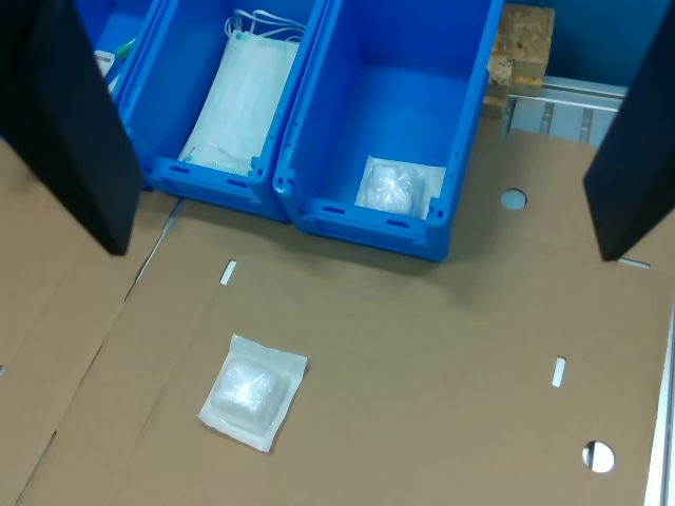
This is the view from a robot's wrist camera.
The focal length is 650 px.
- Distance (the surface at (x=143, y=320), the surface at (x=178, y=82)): 24 centimeters
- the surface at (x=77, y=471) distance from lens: 55 centimeters
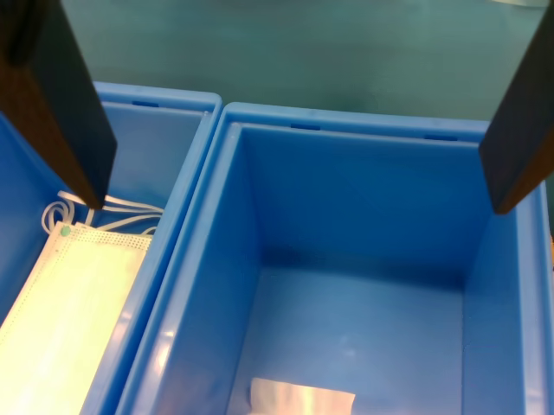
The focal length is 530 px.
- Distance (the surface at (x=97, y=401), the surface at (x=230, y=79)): 33 centimeters
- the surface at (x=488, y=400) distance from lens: 24 centimeters
